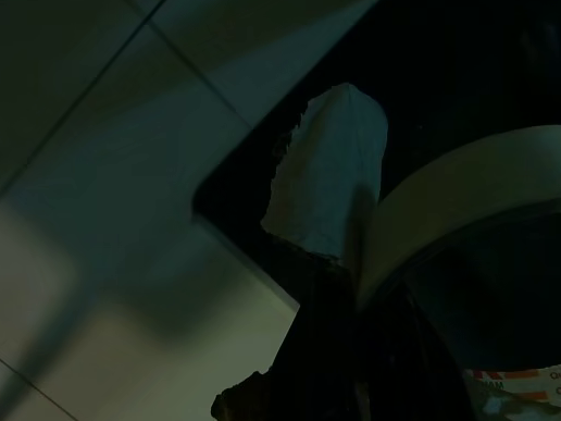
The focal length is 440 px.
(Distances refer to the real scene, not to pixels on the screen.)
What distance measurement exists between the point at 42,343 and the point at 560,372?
94.3 cm

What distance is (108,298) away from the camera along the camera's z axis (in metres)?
0.852

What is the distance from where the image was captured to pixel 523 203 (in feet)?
0.218

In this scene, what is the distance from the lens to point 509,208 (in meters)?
0.067

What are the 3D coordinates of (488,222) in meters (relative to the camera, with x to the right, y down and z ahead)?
(0.033, 0.002, 0.069)

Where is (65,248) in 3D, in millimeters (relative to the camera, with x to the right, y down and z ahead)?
(-398, 71, 847)

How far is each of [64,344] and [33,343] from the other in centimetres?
6.0

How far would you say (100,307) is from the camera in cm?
85.0

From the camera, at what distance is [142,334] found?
2.828 ft

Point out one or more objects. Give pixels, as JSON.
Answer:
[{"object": "tape roll", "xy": [501, 188]}]

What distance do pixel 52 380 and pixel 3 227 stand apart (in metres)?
0.309

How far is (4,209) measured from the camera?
83.9 cm

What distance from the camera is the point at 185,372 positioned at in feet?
2.894

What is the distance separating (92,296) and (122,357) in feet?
0.459

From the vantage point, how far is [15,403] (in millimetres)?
864
